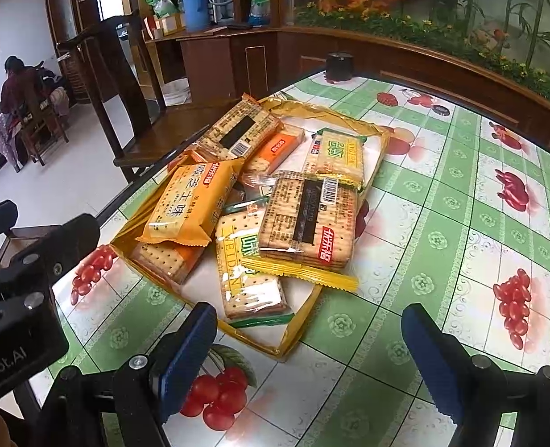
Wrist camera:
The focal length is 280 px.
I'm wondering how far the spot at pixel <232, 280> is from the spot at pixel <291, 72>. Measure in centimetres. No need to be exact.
137 cm.
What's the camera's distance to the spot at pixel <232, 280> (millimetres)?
204 mm.
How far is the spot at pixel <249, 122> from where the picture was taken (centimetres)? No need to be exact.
31 cm.
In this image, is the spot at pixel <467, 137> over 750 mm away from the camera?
No.
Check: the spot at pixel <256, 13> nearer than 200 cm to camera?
Yes.
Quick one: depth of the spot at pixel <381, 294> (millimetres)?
213 mm.
